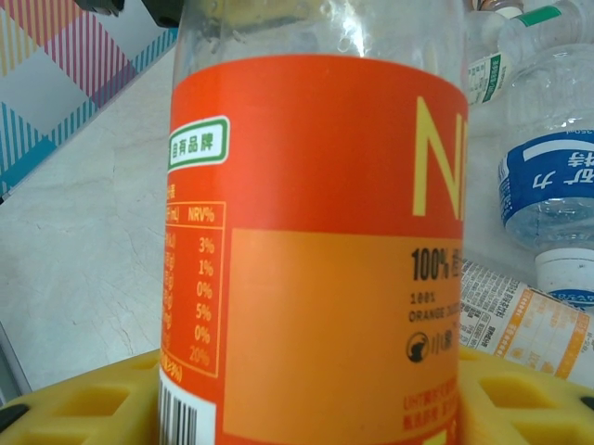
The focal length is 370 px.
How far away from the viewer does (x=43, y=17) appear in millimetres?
478

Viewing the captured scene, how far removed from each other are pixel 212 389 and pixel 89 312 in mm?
320

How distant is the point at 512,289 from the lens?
173 mm

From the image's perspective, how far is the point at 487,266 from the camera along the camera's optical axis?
234 mm

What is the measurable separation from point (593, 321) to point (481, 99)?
7.31 inches

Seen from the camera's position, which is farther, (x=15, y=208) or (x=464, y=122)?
(x=15, y=208)

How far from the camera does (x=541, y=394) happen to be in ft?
0.209

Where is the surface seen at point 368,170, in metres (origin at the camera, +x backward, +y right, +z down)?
(-0.050, 0.010, -0.007)

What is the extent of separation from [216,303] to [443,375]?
3.7cm

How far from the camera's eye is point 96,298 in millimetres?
325

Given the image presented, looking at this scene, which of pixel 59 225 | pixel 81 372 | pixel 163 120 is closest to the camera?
pixel 81 372

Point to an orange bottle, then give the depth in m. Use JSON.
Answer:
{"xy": [316, 231], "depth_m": 0.049}

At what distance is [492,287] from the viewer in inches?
6.88

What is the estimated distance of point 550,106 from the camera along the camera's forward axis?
0.218 metres

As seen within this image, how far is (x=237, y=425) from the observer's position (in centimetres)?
5.0

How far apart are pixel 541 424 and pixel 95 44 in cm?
65.3

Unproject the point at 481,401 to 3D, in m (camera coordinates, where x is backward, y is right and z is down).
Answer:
(-0.061, 0.032, 0.030)

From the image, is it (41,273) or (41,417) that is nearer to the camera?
(41,417)
